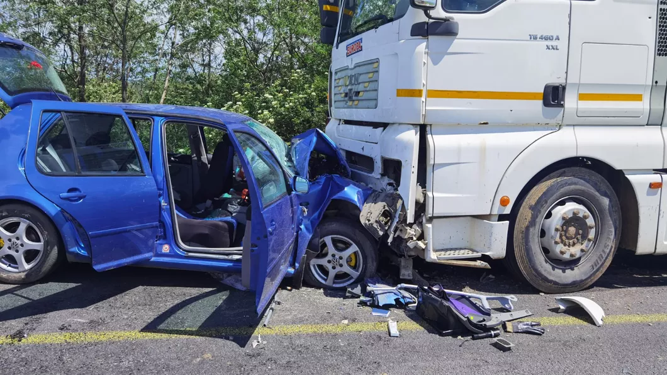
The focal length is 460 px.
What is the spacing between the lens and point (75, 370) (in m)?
3.06

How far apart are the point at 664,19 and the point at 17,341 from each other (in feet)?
20.3

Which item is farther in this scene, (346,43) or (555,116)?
(346,43)

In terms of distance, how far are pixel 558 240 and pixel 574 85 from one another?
1.48 meters

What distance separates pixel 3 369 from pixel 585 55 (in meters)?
5.26

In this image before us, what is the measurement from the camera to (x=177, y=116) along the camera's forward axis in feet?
13.6

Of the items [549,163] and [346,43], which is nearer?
[549,163]

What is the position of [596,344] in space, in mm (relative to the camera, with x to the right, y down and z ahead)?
(2081, 1244, 3662)

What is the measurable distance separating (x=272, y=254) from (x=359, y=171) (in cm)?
196

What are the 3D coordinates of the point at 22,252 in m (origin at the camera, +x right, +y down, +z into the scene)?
(-2.79, 0.58, 4.15)

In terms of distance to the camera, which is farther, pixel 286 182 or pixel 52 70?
pixel 52 70

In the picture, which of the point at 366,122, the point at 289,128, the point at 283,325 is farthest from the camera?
the point at 289,128

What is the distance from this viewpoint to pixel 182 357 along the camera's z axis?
3275 mm

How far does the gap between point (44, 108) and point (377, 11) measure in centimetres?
323

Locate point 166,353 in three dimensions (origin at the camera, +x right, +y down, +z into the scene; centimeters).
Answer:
(-120, 119, 332)

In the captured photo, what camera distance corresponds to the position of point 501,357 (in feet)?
11.2

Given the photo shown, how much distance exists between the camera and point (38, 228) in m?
4.06

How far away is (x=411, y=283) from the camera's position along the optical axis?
468cm

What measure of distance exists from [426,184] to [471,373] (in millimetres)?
1689

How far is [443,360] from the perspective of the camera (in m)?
3.36

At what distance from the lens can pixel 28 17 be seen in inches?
456

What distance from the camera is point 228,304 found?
4.11 metres

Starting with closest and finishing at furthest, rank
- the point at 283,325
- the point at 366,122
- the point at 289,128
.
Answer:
the point at 283,325
the point at 366,122
the point at 289,128
